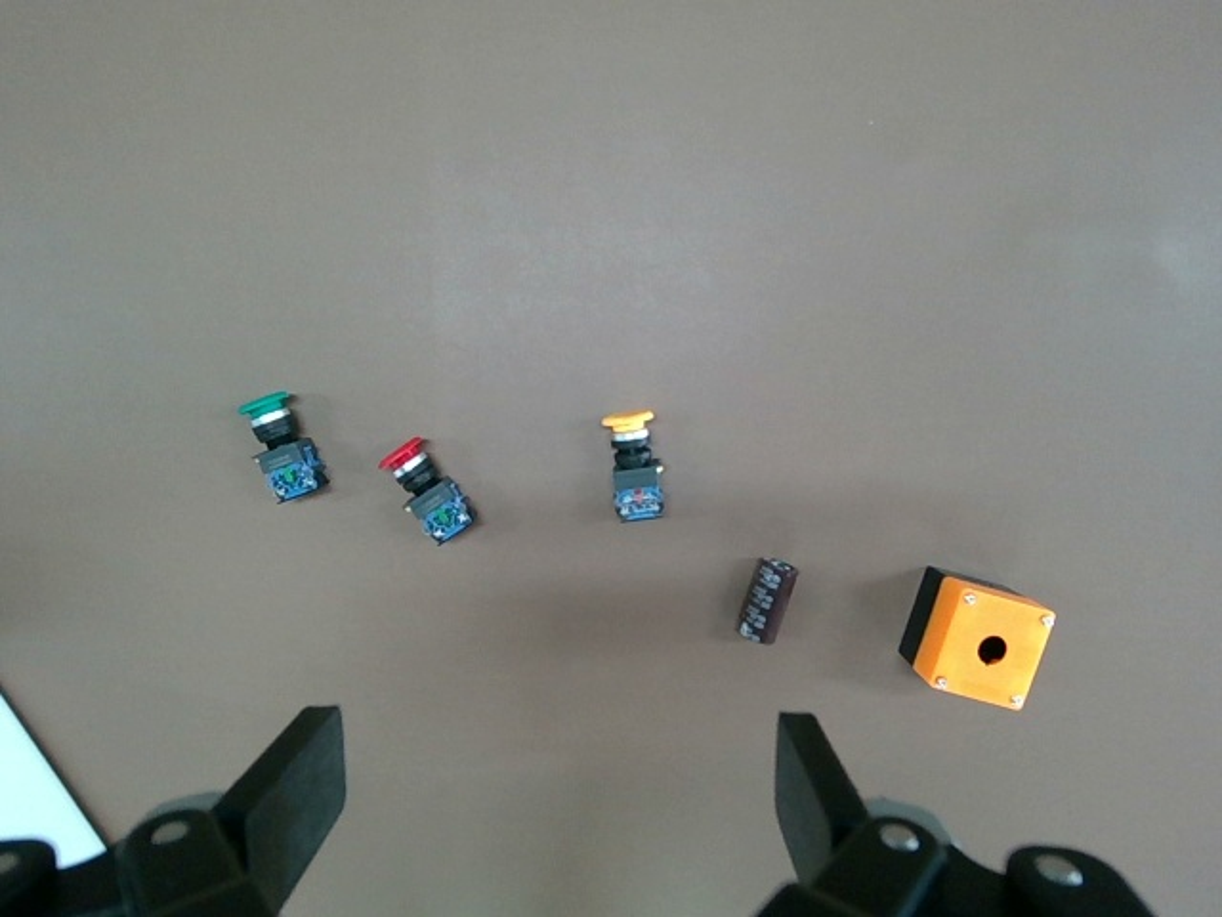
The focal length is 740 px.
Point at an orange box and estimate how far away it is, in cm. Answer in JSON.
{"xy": [974, 640], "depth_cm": 53.1}
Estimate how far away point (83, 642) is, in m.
0.595
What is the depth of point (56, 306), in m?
0.560
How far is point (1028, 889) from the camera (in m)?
0.094
